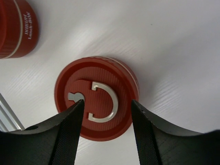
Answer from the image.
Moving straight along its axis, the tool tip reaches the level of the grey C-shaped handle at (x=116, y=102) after 8 mm.
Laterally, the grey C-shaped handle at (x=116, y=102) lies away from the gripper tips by 12 mm to the right.
